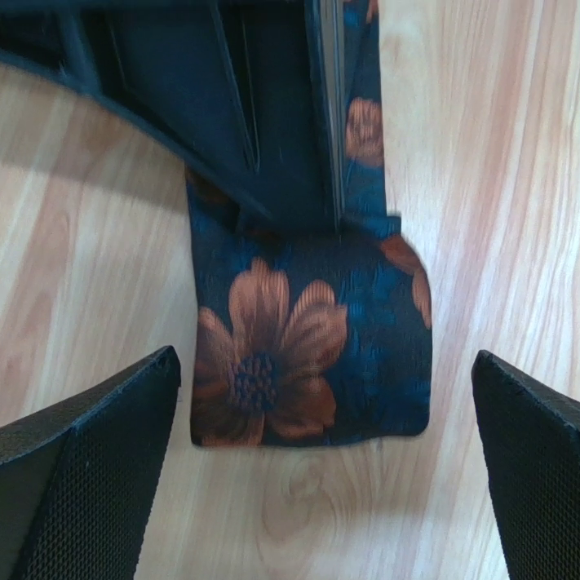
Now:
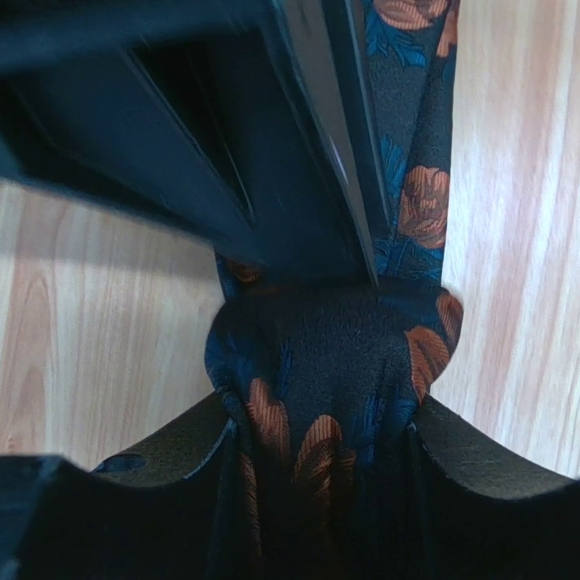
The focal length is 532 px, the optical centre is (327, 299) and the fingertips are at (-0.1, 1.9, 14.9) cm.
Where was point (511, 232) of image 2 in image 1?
[475, 226]
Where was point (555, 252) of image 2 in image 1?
[508, 247]
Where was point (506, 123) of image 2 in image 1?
[476, 143]
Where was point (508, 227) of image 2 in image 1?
[472, 222]
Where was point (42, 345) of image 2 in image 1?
[56, 275]
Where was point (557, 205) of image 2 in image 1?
[511, 211]
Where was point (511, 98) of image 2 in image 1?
[480, 125]
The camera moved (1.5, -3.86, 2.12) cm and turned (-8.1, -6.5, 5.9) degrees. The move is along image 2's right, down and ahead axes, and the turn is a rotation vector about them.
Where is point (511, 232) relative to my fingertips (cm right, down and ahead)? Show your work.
Same point in image 1: (475, 226)
Lens distortion: small
Without the rotation = (475, 226) rotated by (8.1, 6.5, -5.9) degrees = (535, 123)
Disparity in y = 123 - 232 = -109 px
Pixels from centre = 123 - 299 = -176 px
Depth = (focal length * move down - pixels from centre * move ahead) / disparity = (532 * (-3.86) - (-176) * 2.12) / (-109) = (-2053.52 - (-373.12)) / (-109) = -1680.4 / (-109) = 15.4 cm
Right of the camera = (x - centre x) * depth / focal length = (511 - 327) * 15.4 / 532 = 5.3 cm
Down from the camera = (y - centre y) * depth / focal length = (232 - 299) * 15.4 / 532 = -1.9 cm
Offset = (right, down, depth) - fingertips = (5.3, -1.9, 15.4) - (-0.1, 1.9, 14.9) = (5.4, -3.8, 0.5) cm
If I closed now, would that point be between the fingertips? no
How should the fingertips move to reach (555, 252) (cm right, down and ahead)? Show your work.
Same point in image 1: (508, 247)
Lens distortion: small
Without the rotation = (508, 247) rotated by (8.1, 6.5, -5.9) degrees = (574, 142)
Disparity in y = 142 - 252 = -110 px
Pixels from centre = 142 - 299 = -157 px
Depth = (focal length * move down - pixels from centre * move ahead) / disparity = (532 * (-3.86) - (-157) * 2.12) / (-110) = (-2053.52 - (-332.84)) / (-110) = -1720.68 / (-110) = 15.6 cm
Right of the camera = (x - centre x) * depth / focal length = (555 - 327) * 15.6 / 532 = 6.7 cm
Down from the camera = (y - centre y) * depth / focal length = (252 - 299) * 15.6 / 532 = -1.4 cm
Offset = (right, down, depth) - fingertips = (6.7, -1.4, 15.6) - (-0.1, 1.9, 14.9) = (6.8, -3.3, 0.7) cm
If I closed now, would that point be between the fingertips? no
